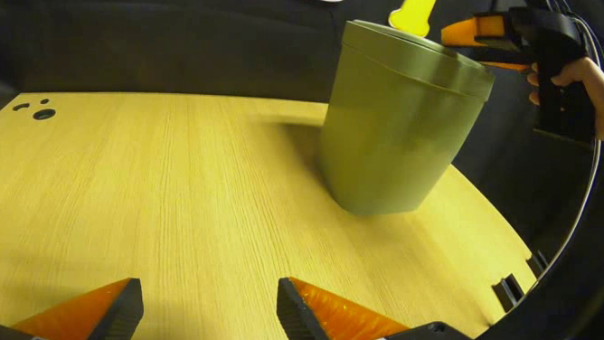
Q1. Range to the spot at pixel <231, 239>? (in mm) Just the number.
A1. 343

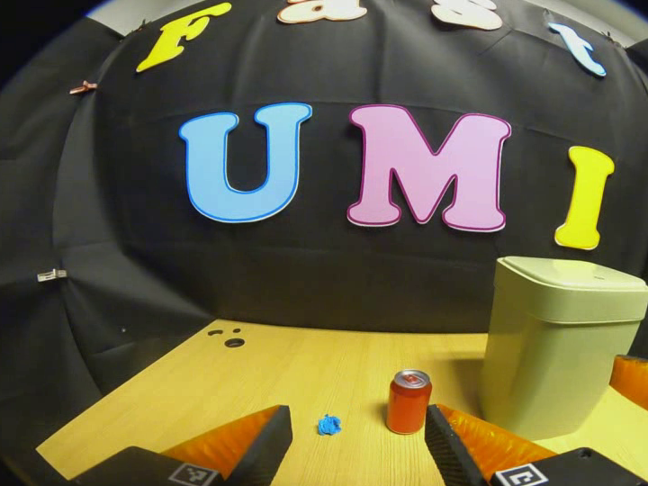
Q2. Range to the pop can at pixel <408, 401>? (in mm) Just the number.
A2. 324

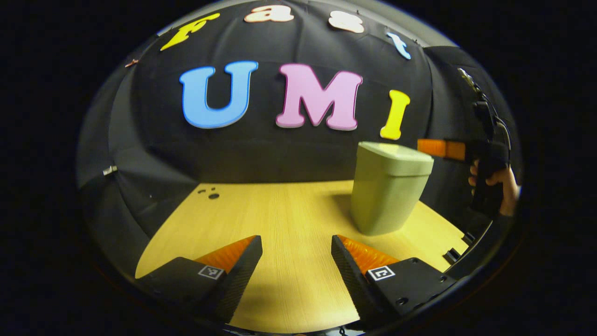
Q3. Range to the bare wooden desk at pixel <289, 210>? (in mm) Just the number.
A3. 538

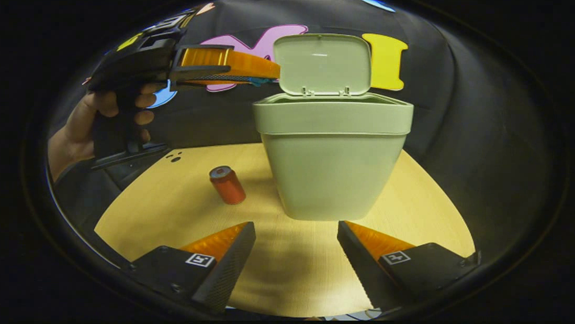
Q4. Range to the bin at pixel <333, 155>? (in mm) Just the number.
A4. 210

